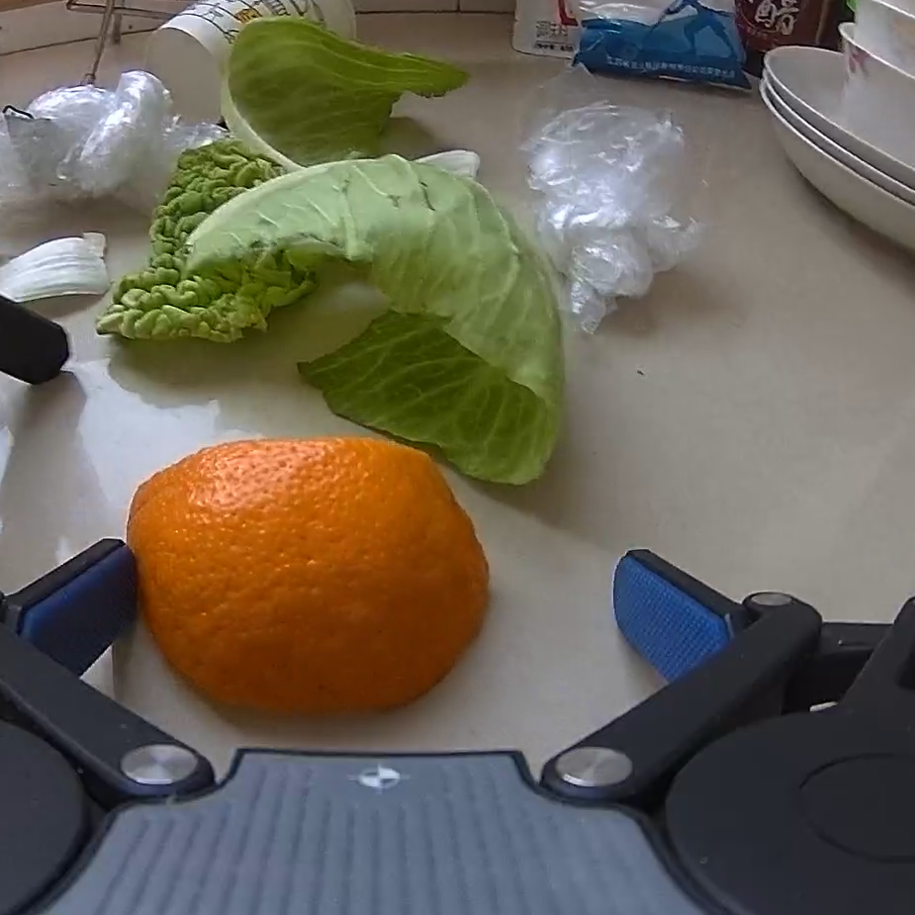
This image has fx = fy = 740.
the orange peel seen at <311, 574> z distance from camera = 12.6 cm
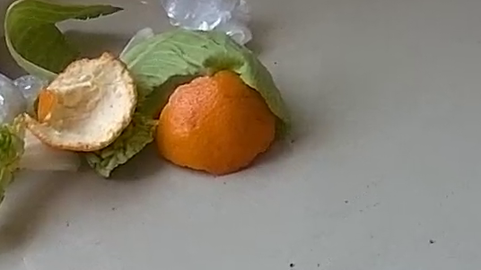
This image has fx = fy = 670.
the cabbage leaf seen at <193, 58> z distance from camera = 39.7 cm
